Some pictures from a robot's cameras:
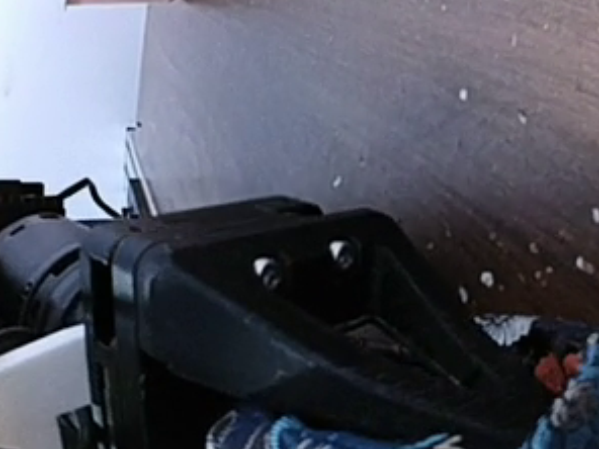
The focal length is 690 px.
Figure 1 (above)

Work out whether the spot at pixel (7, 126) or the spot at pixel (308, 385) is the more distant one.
The spot at pixel (7, 126)
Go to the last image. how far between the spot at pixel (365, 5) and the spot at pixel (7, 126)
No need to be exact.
25 inches
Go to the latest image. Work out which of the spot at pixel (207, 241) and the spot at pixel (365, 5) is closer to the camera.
The spot at pixel (207, 241)
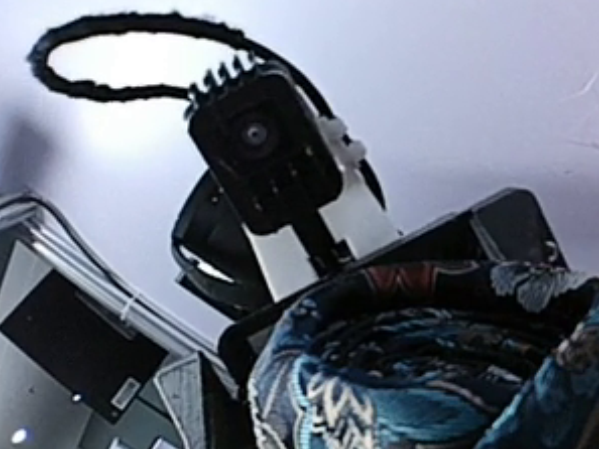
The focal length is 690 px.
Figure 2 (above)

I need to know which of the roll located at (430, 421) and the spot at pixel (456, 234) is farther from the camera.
The spot at pixel (456, 234)
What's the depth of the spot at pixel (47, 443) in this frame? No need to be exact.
217 inches
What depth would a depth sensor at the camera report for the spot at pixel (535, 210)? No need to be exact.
8 inches
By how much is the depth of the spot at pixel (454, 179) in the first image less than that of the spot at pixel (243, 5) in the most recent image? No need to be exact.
24 inches
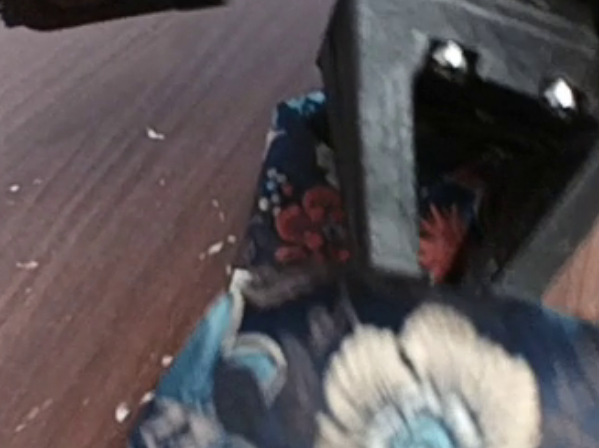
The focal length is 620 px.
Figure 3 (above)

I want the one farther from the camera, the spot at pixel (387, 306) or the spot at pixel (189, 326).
The spot at pixel (189, 326)
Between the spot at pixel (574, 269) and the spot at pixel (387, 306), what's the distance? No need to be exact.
4 inches
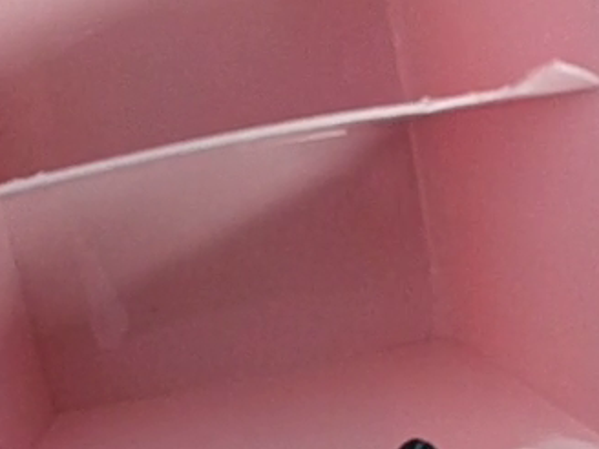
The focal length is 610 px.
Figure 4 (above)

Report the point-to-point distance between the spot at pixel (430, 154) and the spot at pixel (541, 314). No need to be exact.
2 inches
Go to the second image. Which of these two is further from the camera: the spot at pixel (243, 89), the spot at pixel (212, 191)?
The spot at pixel (212, 191)
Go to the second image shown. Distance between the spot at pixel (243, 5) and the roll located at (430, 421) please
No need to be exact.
29 inches
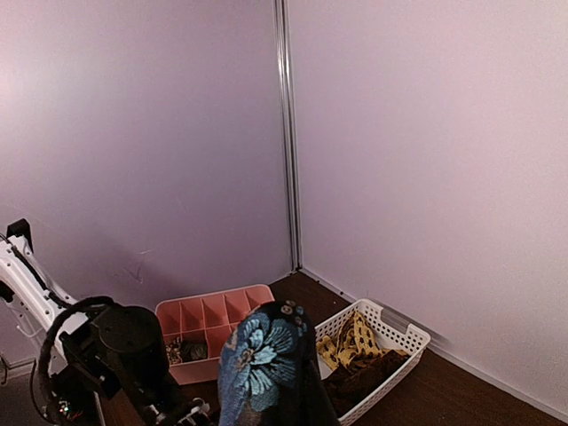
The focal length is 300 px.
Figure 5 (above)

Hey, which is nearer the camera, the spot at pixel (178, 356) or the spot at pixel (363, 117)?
The spot at pixel (178, 356)
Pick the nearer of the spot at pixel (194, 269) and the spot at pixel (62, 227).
The spot at pixel (62, 227)
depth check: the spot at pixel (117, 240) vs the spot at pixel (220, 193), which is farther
The spot at pixel (220, 193)
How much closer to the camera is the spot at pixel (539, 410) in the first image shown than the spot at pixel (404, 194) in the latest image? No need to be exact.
21 inches
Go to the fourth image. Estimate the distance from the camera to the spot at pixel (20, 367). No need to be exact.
5 inches
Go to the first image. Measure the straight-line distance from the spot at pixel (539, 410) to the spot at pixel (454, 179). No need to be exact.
3 inches
